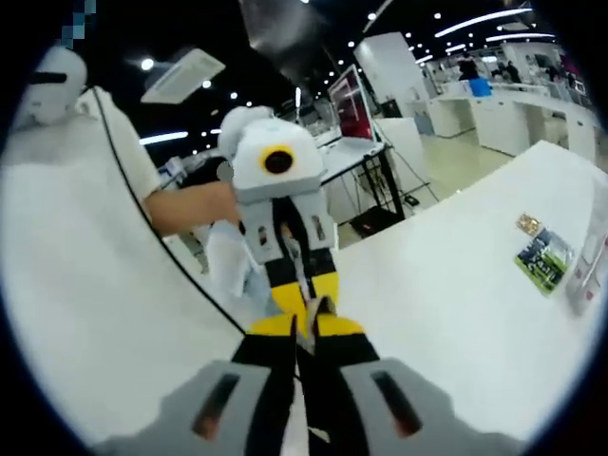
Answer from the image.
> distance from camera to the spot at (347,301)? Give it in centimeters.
It's about 37.1 cm away.
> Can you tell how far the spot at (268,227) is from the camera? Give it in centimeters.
The camera is 16.5 cm from the spot at (268,227).
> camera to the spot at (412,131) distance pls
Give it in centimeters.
157.9 cm, roughly.
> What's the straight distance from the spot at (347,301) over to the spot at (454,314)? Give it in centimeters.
Somewhere around 21.1 cm.
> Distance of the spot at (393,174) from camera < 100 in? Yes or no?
Yes
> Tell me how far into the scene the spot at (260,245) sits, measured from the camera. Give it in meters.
Depth: 0.158 m.
